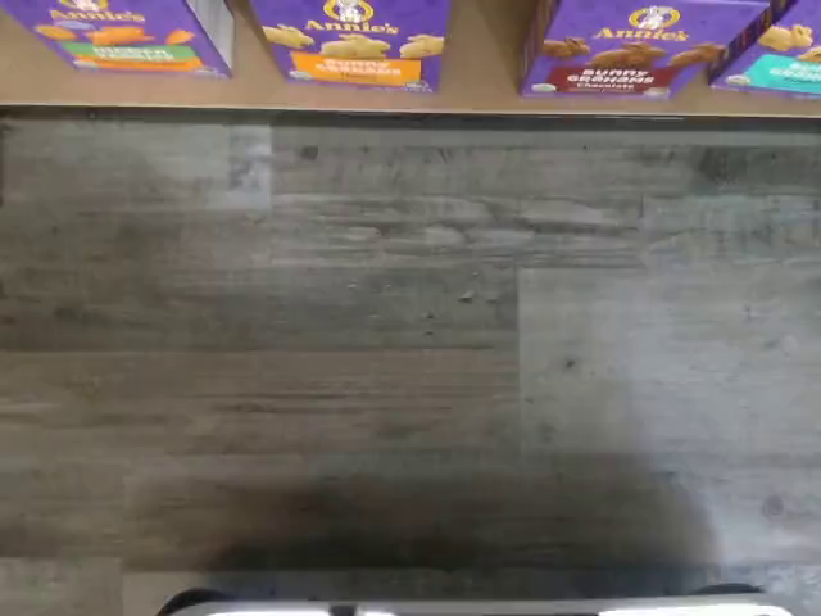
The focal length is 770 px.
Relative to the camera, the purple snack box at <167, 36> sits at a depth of 61 centimetres.
